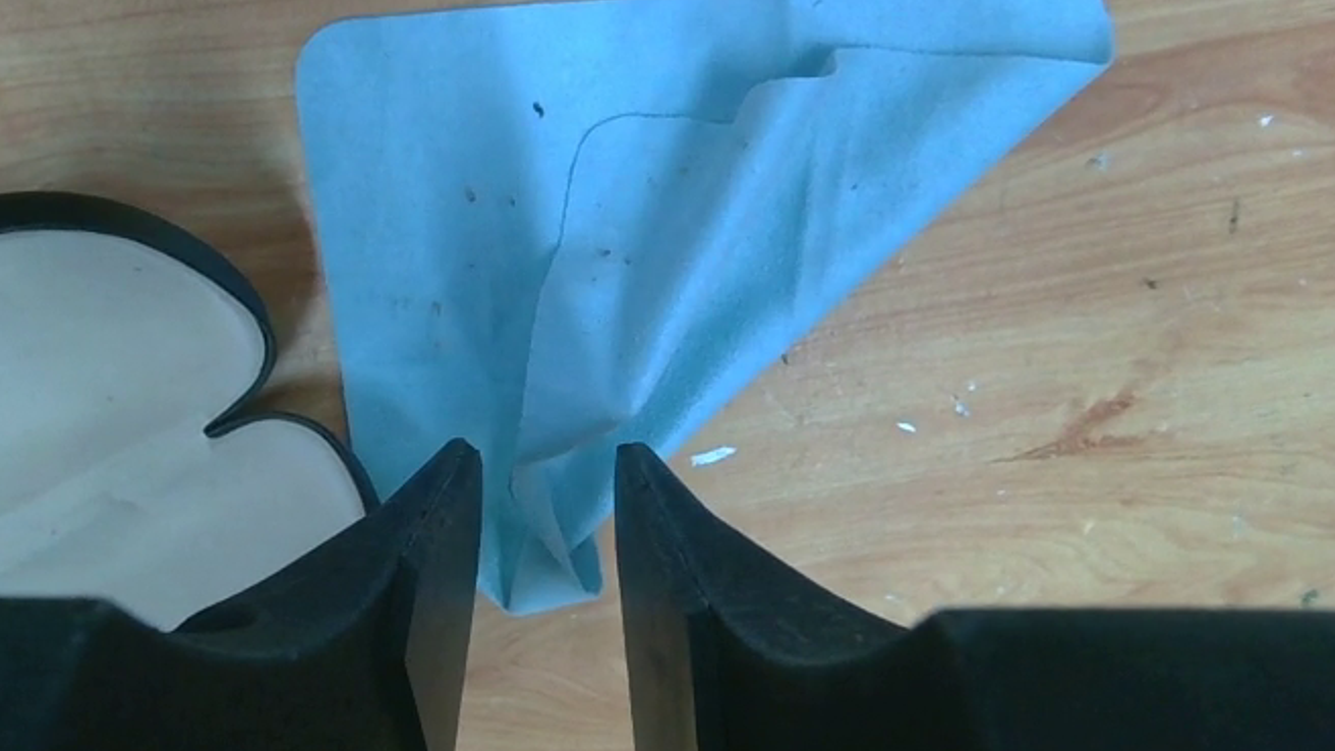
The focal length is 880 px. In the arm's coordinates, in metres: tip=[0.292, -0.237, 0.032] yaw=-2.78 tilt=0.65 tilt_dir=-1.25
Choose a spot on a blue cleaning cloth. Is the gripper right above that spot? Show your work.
Blue cleaning cloth: at (688, 196)
Where the gripper would land: (544, 441)
Error right in the image ≈ 0.025 m
Error up in the image ≈ 0.043 m
Image right, in the arm's axes = (cos(yaw), sin(yaw)) = (cos(-2.78), sin(-2.78)) = (-0.935, -0.354)
Image up, in the arm's axes = (-sin(yaw), cos(yaw)) = (0.354, -0.935)
Move = error right × image right + error up × image up = 0.025 × (-0.935, -0.354) + 0.043 × (0.354, -0.935) = (-0.008, -0.049) m
Target = tip + move = (0.292, -0.237) + (-0.008, -0.049) = (0.284, -0.286) m
Distance to move = √((-0.008)² + (-0.049)²) = 0.050 m
Lined up (within 0.02 m)? 0.050 ≥ 0.02, so no
